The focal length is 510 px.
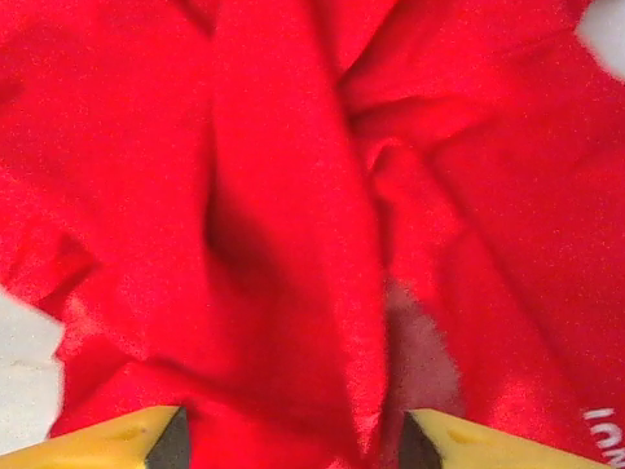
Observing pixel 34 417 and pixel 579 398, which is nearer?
pixel 579 398

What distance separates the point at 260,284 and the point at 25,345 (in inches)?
6.10

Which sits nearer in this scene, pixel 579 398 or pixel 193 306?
pixel 579 398

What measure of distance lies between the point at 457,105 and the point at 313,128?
0.176 feet

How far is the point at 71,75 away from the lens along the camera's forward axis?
0.684 ft

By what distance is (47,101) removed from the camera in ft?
0.684

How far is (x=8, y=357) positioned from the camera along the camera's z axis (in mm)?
258

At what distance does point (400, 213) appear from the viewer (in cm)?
18.0

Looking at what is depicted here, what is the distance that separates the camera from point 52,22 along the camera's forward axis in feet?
0.678

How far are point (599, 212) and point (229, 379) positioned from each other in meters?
0.136

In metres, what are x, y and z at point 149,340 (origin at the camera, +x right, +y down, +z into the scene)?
(-0.061, 0.040, 0.186)

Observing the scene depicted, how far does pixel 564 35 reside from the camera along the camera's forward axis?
0.178 metres

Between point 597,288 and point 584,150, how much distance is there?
4.5 cm

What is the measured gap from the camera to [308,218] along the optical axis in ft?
0.560

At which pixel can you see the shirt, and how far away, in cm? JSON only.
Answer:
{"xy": [264, 175], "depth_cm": 17.8}

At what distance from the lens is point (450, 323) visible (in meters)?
0.172

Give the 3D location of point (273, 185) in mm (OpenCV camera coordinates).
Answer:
(-14, -17, 176)

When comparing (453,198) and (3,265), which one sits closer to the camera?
(453,198)
